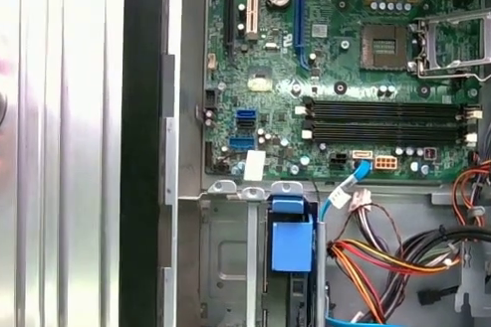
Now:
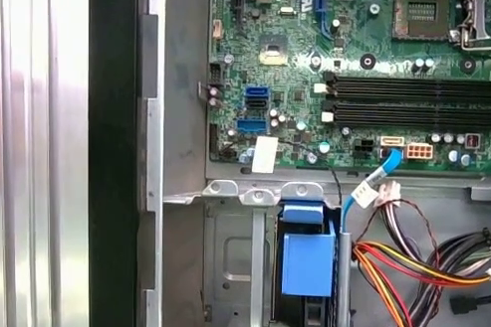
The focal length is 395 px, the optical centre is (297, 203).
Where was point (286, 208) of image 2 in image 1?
[274, 201]
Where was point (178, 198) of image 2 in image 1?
[188, 196]
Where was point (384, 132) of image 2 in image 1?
[356, 147]
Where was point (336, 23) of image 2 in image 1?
[312, 56]
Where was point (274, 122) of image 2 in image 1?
[261, 140]
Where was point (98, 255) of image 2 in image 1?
[127, 239]
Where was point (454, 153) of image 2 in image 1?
[415, 164]
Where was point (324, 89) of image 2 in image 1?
[303, 111]
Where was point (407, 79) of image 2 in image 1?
[374, 102]
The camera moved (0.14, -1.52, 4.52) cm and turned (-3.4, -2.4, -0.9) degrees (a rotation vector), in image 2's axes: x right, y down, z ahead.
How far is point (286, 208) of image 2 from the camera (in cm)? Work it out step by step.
Same point in image 1: (274, 201)
Lens distortion: small
Corrected for the turn = (274, 201) rotated by (3.4, 2.4, 0.9) degrees = (291, 177)
Disparity in y = 177 − 208 = -31 px
Pixels from centre = 177 − 203 = -26 px
Depth = (focal length × move down − pixels from centre × move ahead) ÷ disparity = (395 × (-1.52) − (-26) × 4.52) ÷ (-31) = (-600.4 − (-117.52)) ÷ (-31) = -482.88 ÷ (-31) = 15.6 cm
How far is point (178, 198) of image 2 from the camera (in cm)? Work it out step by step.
Same point in image 1: (188, 196)
Lens distortion: small
Corrected for the turn = (188, 196) rotated by (3.4, 2.4, 0.9) degrees = (206, 171)
Disparity in x = 206 − 178 = 28 px
Pixels from centre = 206 − 297 = -91 px
Depth = (focal length × move right − pixels from centre × move ahead) ÷ disparity = (395 × 0.14 − (-91) × 4.52) ÷ 28 = (55.3 − (-411.32)) ÷ 28 = 466.62 ÷ 28 = 16.7 cm
